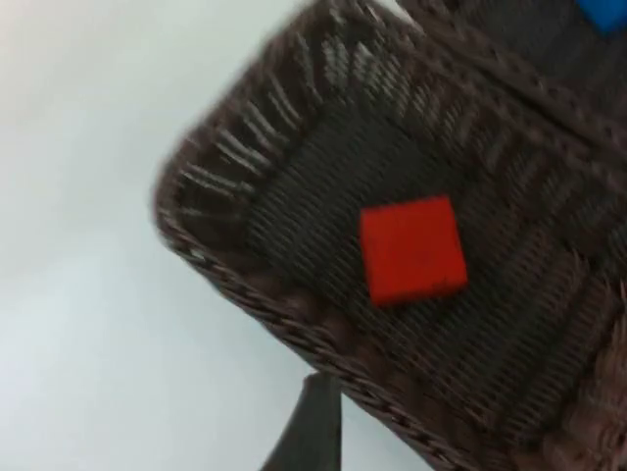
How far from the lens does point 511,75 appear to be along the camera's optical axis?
0.342 m

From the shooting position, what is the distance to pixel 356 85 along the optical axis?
0.399 meters

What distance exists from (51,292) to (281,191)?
16.5cm

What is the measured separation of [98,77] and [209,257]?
18.8 centimetres

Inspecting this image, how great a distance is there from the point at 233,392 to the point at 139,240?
0.119 metres

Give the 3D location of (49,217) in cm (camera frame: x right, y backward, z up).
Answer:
(-17.8, -40.7, 2.4)

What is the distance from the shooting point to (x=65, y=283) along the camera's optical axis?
39.5 centimetres

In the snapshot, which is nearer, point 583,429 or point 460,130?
point 583,429

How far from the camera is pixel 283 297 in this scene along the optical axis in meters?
0.338

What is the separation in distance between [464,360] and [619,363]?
0.278ft

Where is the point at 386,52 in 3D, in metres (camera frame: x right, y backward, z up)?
(0.046, -0.372, 0.124)

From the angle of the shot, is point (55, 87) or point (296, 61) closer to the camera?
point (296, 61)

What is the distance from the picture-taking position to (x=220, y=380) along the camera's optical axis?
1.237ft

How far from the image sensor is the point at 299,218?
38.6 centimetres

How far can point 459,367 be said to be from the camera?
0.362 meters

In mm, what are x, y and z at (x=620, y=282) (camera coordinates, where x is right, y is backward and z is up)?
(188, -368, -18)

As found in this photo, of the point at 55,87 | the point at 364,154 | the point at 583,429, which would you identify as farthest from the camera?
the point at 55,87

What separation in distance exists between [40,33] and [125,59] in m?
0.068

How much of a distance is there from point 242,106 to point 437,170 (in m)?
0.133

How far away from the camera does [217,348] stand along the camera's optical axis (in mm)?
382

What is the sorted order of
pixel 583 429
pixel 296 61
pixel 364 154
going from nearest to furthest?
pixel 583 429
pixel 296 61
pixel 364 154

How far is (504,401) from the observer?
14.02 inches

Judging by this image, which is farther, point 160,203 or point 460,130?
point 460,130
